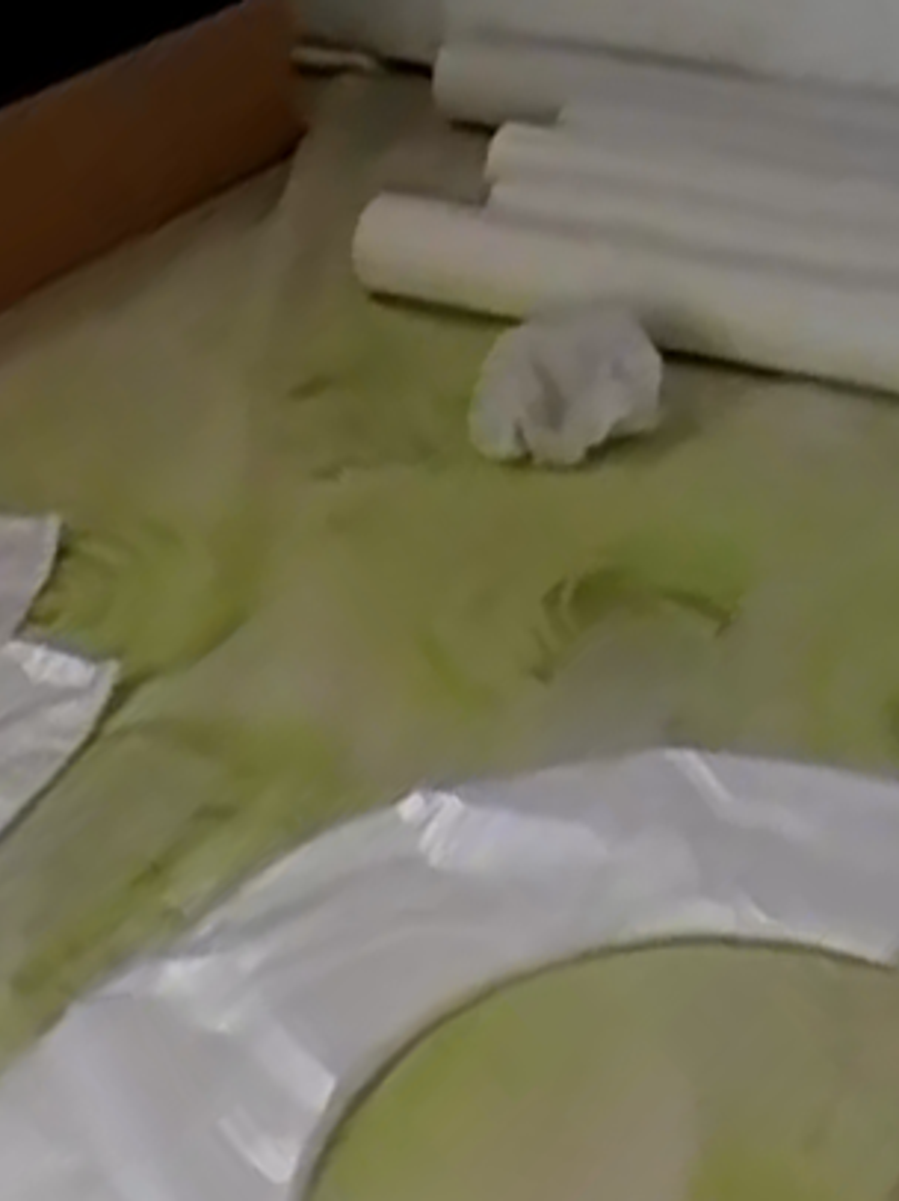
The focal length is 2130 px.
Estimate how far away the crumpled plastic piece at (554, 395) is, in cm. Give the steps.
Edge pixels: (474, 385), (660, 385)
Actual size: about 6.5 cm
Apparent size = 660 - 474 = 186 px
Depth = focal length * actual size / apparent size = 2130 * 6.5 / 186 = 74.4 cm
